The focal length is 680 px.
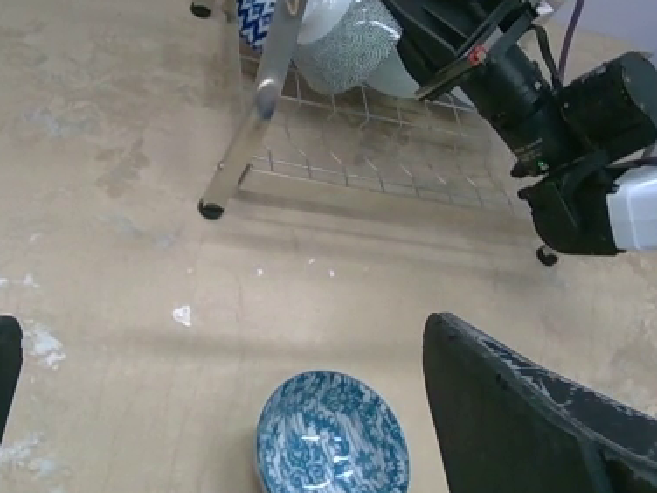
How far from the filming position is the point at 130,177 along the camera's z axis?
0.589 m

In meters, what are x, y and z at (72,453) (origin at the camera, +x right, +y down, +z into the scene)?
(-0.177, 0.143, 0.460)

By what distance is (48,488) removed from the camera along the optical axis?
443 millimetres

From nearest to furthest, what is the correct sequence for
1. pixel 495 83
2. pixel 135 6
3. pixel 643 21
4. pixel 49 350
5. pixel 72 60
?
pixel 49 350
pixel 495 83
pixel 72 60
pixel 135 6
pixel 643 21

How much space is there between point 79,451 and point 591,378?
0.507m

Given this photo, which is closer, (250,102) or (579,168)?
(250,102)

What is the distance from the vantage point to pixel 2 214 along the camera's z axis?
1.703ft

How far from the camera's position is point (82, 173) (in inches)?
22.44

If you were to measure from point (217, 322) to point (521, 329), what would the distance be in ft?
1.043

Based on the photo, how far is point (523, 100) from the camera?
557 millimetres

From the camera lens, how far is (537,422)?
0.092 m

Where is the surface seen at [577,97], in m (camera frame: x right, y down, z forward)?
(0.190, -0.115, 0.538)

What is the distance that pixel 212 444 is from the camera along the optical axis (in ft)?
1.666

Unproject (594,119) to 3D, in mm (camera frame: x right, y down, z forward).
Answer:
(202, -97, 534)

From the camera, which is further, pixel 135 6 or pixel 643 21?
pixel 643 21

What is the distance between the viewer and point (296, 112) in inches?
28.37

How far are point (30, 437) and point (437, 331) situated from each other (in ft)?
1.323

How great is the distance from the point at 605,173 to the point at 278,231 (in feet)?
0.912

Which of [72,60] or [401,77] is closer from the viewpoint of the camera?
[72,60]

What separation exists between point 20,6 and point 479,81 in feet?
1.450

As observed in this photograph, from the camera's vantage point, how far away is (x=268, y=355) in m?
0.565

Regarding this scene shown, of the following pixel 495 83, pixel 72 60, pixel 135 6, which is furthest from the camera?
pixel 135 6

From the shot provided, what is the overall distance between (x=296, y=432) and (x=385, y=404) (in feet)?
0.235
